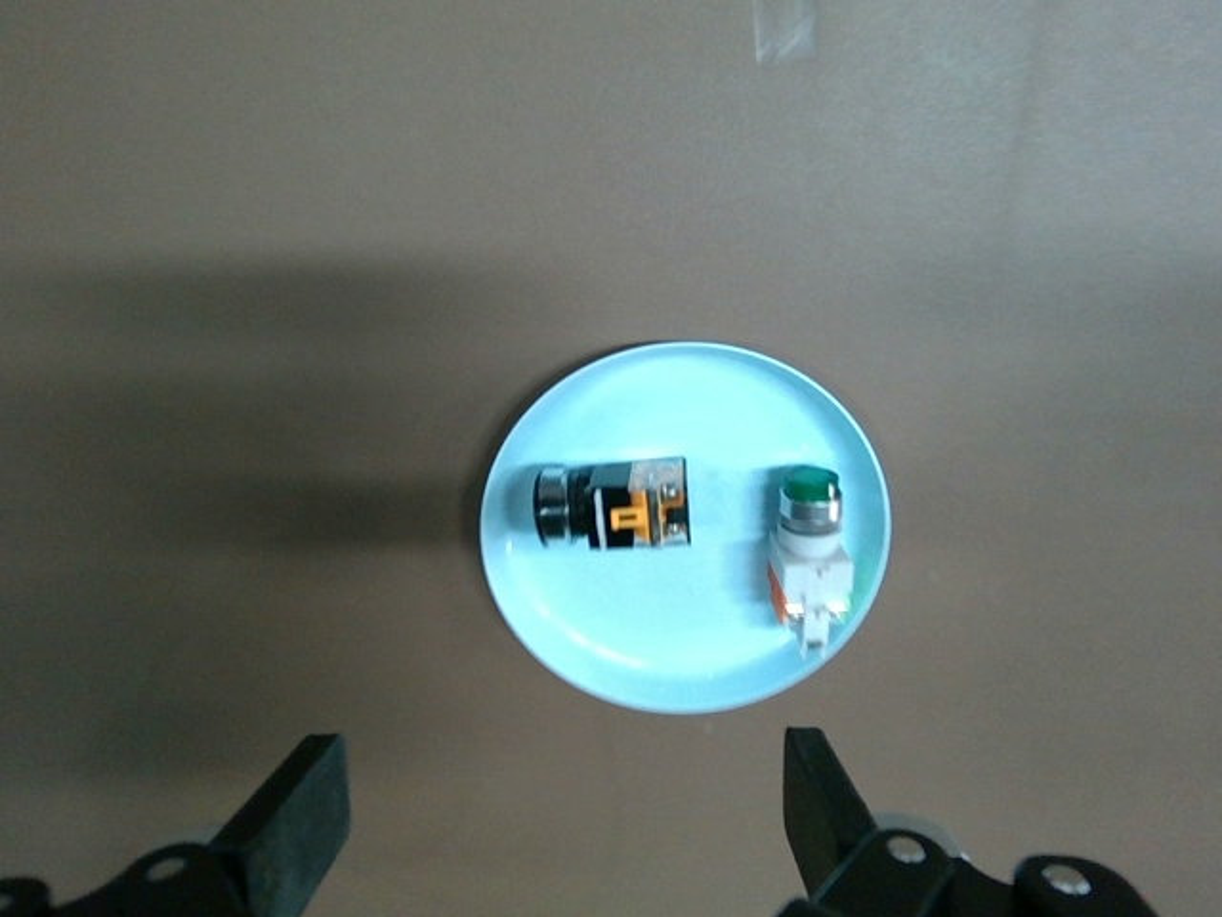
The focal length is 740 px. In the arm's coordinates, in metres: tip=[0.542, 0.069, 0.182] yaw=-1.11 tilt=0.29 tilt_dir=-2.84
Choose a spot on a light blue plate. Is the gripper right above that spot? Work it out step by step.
Light blue plate: pixel (655, 629)
Where the gripper would land: (610, 468)
Error right in the picture ≈ 0.020 m
Error up in the picture ≈ -0.093 m
Picture right, in the arm's axes = (cos(yaw), sin(yaw)) = (cos(-1.11), sin(-1.11)) = (0.445, -0.896)
Picture up, in the arm's axes = (-sin(yaw), cos(yaw)) = (0.896, 0.445)
Move = error right × picture right + error up × picture up = 0.020 × (0.445, -0.896) + (-0.093) × (0.896, 0.445) = (-0.074, -0.059) m
Target = tip + move = (0.542, 0.069) + (-0.074, -0.059) = (0.468, 0.010) m
Distance to move = √((-0.074)² + (-0.059)²) = 0.095 m
Lined up (within 0.02 m)? 0.095 ≥ 0.02, so no
